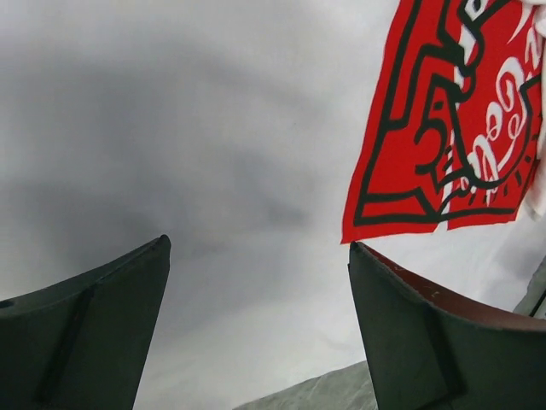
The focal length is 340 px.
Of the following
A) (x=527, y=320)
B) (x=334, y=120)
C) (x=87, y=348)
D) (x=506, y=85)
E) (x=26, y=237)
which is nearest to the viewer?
(x=527, y=320)

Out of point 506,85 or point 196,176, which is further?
point 506,85

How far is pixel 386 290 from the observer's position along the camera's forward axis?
100 mm

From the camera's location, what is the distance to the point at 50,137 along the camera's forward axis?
12.0cm

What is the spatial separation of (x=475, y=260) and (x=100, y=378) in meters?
0.362

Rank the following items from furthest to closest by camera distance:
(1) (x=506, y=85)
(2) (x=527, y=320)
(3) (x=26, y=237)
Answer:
(1) (x=506, y=85)
(3) (x=26, y=237)
(2) (x=527, y=320)

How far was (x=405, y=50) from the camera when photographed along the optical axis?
190 millimetres

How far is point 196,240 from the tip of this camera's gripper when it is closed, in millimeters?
36

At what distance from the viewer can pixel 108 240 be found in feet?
0.475

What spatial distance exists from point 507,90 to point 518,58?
0.023 meters

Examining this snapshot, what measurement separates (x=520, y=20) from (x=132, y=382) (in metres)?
0.316

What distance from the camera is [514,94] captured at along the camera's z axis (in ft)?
0.865

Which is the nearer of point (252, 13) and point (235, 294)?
point (252, 13)

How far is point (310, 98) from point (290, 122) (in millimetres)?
16

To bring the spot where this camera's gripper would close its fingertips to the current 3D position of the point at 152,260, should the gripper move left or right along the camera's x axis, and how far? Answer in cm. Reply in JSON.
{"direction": "left", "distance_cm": 4.0}

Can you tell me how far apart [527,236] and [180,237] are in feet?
1.387

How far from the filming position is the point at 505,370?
0.054 metres

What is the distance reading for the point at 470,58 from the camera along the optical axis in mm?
221

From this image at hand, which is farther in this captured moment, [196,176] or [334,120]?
[334,120]

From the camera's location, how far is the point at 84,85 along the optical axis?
0.392 ft

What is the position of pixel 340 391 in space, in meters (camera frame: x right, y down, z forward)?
(0.063, 0.169, 0.305)

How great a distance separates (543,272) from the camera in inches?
18.91

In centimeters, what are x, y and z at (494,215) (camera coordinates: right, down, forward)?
(22.1, 0.8, 32.8)

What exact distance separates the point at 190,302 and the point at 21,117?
4.46 inches

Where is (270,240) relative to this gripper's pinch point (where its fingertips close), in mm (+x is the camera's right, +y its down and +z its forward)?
(5, 1, 42)

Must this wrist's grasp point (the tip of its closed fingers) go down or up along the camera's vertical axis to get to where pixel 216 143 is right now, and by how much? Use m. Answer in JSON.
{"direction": "up", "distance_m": 0.047}

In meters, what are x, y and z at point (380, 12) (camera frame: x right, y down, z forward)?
(0.057, -0.101, 0.171)
